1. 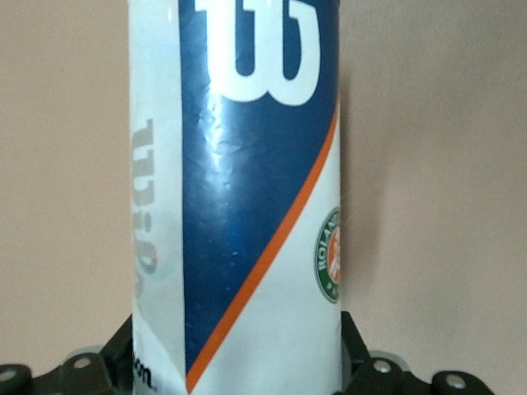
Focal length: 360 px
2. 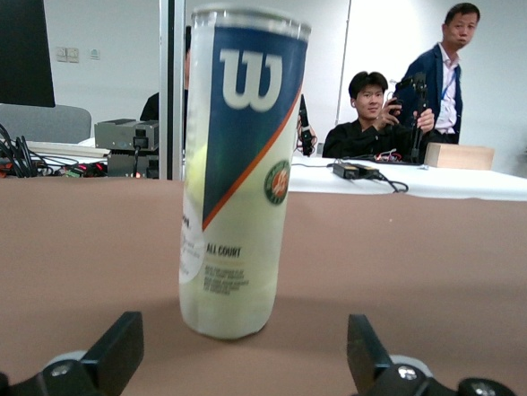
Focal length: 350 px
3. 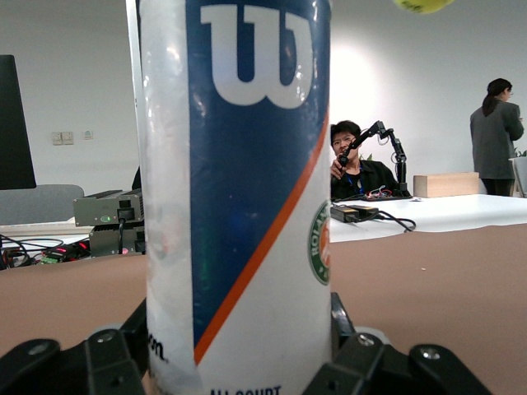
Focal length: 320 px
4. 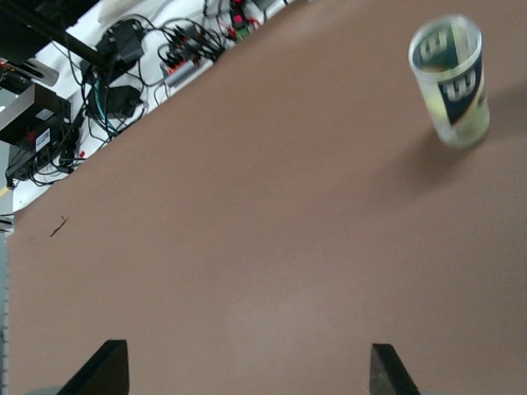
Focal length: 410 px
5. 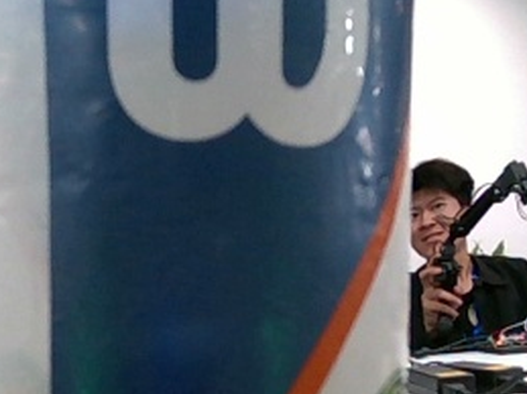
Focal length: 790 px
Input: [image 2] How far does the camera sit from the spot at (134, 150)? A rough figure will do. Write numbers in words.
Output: Twenty-nine inches
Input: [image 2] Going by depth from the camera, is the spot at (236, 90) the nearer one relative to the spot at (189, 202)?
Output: Yes
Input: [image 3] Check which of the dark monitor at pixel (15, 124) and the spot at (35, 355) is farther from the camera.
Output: The dark monitor at pixel (15, 124)
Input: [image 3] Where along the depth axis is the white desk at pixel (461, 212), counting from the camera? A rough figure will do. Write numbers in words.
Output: Thirty-six inches
